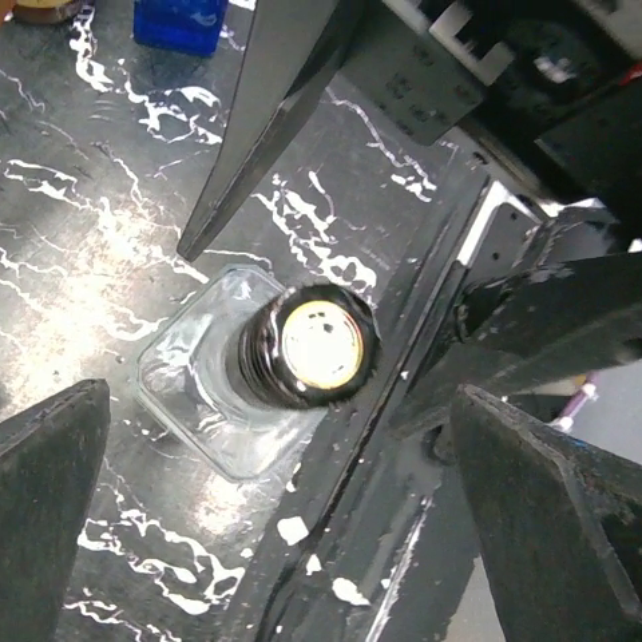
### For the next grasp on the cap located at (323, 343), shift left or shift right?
Right.

